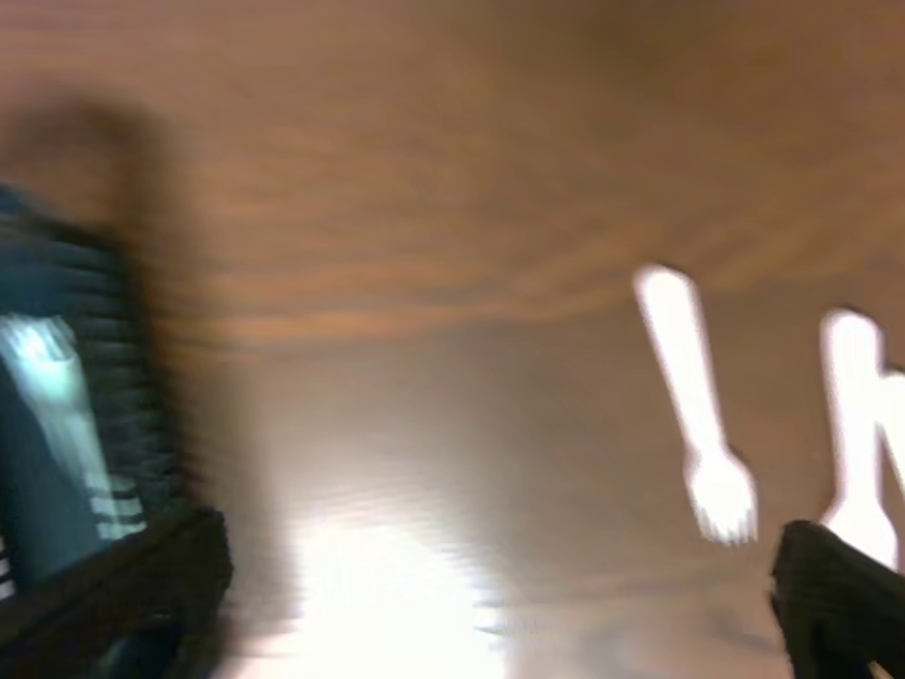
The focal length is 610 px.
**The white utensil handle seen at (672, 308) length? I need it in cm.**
10.9 cm

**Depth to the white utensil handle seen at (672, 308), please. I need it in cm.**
34.5 cm

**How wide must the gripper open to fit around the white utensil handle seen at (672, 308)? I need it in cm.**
2.9 cm

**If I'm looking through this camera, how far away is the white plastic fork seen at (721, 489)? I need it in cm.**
34.7 cm

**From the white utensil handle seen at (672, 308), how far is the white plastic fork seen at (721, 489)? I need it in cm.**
10.7 cm

